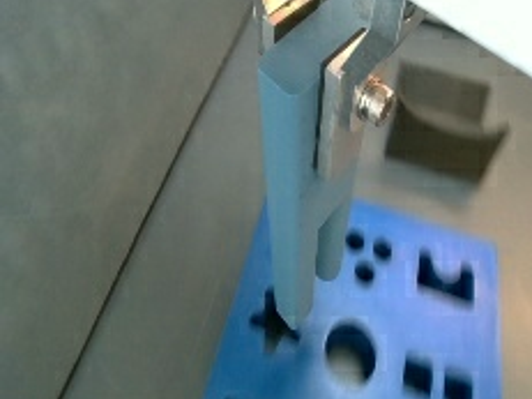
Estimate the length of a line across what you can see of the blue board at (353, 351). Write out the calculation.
Real size ≈ 23.4 cm
Edges: (219, 351), (498, 351)
Size in the image = 498 - 219 = 279 px
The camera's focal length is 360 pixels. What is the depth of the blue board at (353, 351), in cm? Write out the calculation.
Depth = focal length · real size / size in the image = 360 · 23.4 / 279 = 30.2 cm
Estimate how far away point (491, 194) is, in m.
0.433
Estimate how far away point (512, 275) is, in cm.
38.6
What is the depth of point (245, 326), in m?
0.310
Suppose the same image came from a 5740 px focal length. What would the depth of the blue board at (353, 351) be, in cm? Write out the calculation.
Depth = focal length · real size / size in the image = 5740 · 23.4 / 279 = 481.4 cm
